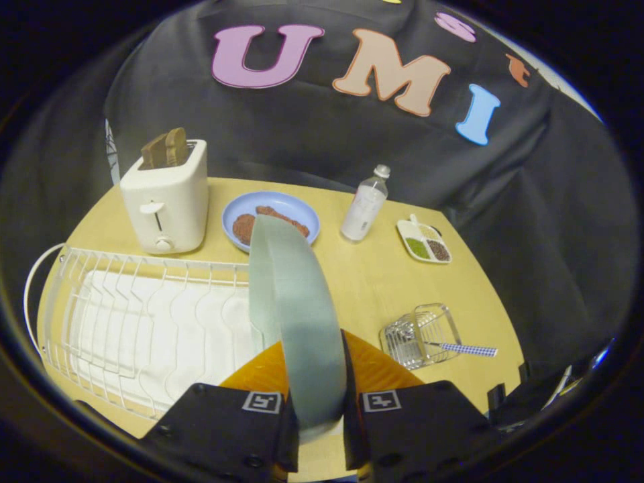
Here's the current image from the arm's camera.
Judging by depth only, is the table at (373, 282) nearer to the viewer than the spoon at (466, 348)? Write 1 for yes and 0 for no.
0

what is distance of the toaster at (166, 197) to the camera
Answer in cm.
Close to 23.2 cm.

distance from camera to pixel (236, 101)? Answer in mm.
It's 469 mm away.

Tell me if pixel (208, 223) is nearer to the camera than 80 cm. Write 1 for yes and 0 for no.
1

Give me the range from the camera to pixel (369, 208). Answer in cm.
About 41.3 cm.

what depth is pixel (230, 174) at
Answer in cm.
It's roughly 67.8 cm from the lens.

